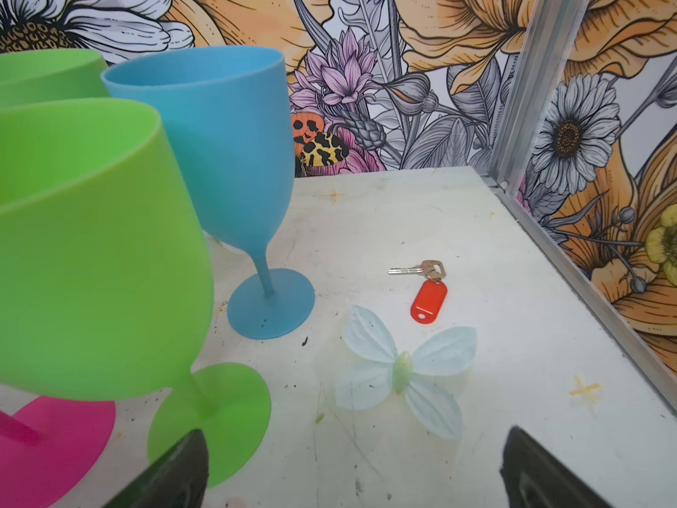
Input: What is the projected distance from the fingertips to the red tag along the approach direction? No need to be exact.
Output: Looks like 0.17 metres.
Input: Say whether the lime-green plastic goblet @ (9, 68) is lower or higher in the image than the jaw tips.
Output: In the image, the lime-green plastic goblet @ (9, 68) appears higher than the jaw tips.
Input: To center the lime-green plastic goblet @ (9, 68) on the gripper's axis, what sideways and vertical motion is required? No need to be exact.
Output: Move 0.20 metres to the left and 0.11 metres up to align with the lime-green plastic goblet @ (9, 68).
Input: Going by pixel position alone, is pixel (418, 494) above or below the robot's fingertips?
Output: Pixel (418, 494) appears below the robot's fingertips in the shot.
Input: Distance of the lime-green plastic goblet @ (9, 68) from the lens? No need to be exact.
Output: Depth: 0.17 metres.
